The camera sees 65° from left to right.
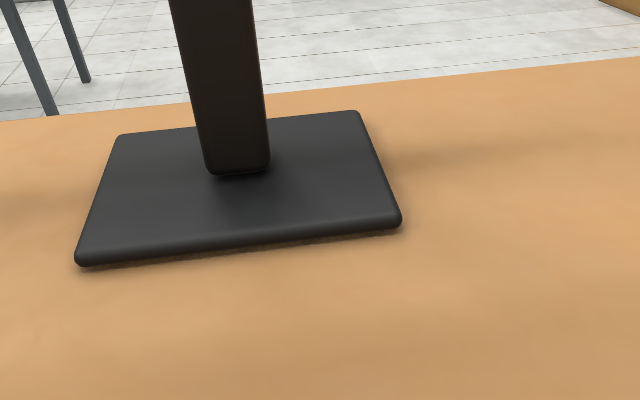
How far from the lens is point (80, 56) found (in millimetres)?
2335

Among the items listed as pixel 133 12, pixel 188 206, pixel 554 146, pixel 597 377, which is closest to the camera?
pixel 597 377

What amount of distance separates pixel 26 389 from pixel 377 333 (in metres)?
0.188

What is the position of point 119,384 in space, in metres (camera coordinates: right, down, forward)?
(-0.105, 0.096, 0.263)

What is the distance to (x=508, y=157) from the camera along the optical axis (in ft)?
1.351

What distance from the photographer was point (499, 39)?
2.613 m

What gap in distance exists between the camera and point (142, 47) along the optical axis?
2762 mm

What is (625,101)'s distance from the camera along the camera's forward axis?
0.477 metres

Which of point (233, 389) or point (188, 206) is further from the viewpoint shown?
point (188, 206)

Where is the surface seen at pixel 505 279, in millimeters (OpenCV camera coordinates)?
(113, 49, 308)

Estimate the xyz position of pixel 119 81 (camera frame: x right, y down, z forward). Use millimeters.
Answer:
(-962, -568, 2419)

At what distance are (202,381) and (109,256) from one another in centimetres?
11.3

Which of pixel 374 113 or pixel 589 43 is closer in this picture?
pixel 374 113

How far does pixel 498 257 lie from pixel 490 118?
18.4cm

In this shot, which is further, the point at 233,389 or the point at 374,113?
the point at 374,113

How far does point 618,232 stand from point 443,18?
9.274 feet

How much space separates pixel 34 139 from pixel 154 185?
0.177 metres

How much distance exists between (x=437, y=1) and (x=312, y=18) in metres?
0.808

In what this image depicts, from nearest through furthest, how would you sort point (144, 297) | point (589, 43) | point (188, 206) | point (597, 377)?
point (597, 377) < point (144, 297) < point (188, 206) < point (589, 43)

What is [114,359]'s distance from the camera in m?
0.276

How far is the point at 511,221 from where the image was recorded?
350mm

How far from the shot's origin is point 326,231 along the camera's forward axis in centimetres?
33.6

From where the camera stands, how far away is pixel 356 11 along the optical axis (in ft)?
10.085
